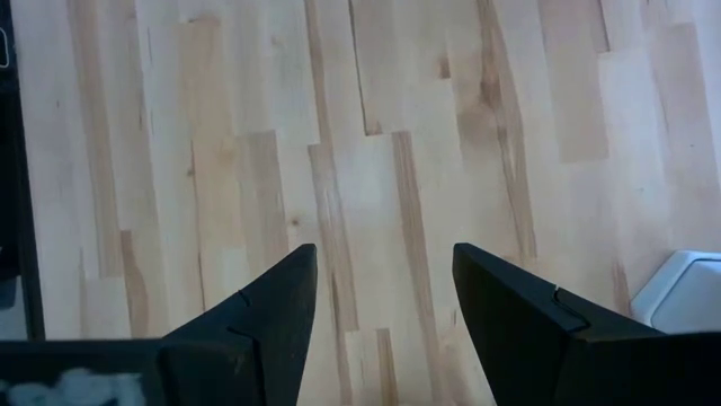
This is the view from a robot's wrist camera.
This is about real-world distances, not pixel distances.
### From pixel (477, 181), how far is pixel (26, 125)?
18.5 in

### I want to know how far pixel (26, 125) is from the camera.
About 15.2 in from the camera.

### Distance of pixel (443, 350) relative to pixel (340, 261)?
roughly 5.0 in

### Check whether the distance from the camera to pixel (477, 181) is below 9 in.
no

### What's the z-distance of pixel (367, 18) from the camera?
Roughly 13.9 in from the viewpoint.

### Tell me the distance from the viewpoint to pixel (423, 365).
13.5 in or so.

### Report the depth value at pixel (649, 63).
Depth: 12.9 in.

